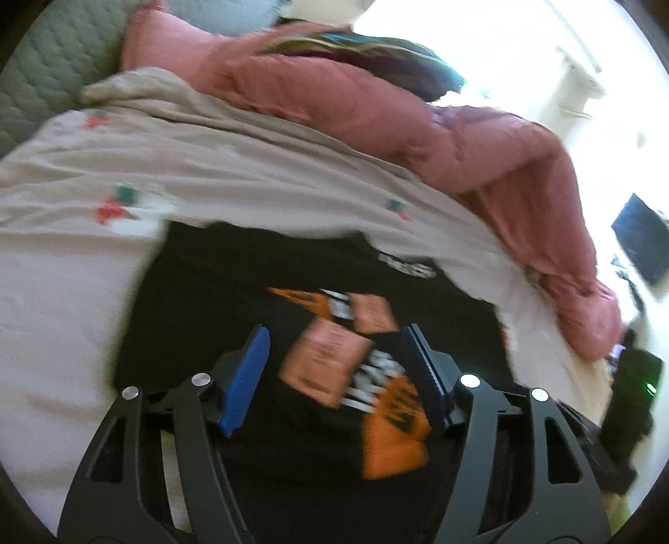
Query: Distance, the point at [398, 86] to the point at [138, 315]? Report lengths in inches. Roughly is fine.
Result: 26 inches
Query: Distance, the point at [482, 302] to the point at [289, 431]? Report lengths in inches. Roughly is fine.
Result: 14 inches
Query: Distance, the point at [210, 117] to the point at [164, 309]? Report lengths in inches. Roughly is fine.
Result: 15 inches
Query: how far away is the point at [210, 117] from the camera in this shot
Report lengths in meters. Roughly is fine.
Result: 0.38 meters
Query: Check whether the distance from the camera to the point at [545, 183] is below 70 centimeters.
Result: yes
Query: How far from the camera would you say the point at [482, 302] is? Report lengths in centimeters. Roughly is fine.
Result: 38 centimeters
